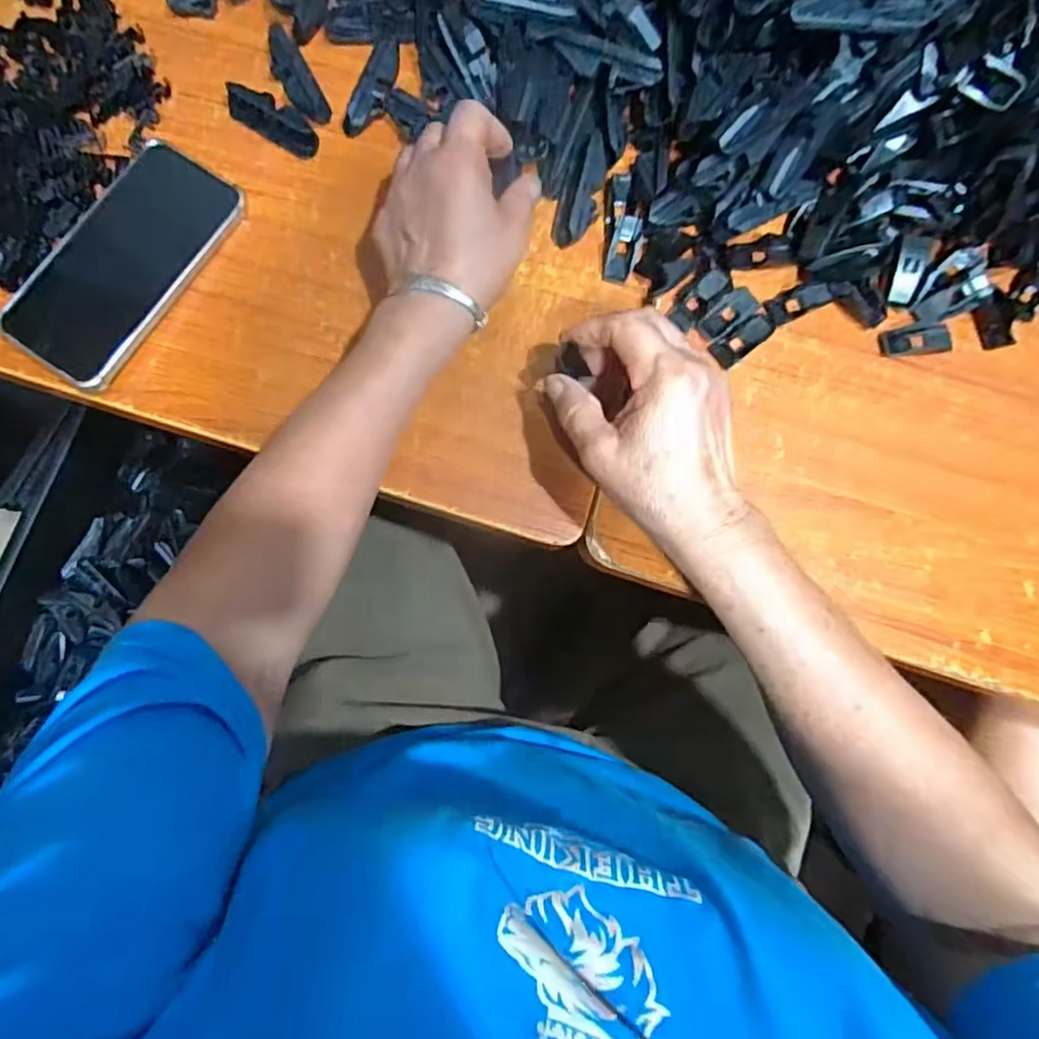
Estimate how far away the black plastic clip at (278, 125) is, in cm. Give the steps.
Endpoints: (225, 89), (319, 147)
Real size ≈ 7.5 cm
Size in pixels = √((319 - 225)² + (147 - 89)²) = 110 px
Focal length ≈ 630 px
Distance = focal length · real size / size in pixels = 630 · 7.5 / 110 = 43.0 cm
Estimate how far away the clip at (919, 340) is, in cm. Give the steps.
Endpoints: (877, 342), (951, 336)
Real size ≈ 4.6 cm
Size in pixels = √((951 - 877)² + (342 - 336)²) = 74 px
Distance = focal length · real size / size in pixels = 630 · 4.6 / 74 = 39.2 cm
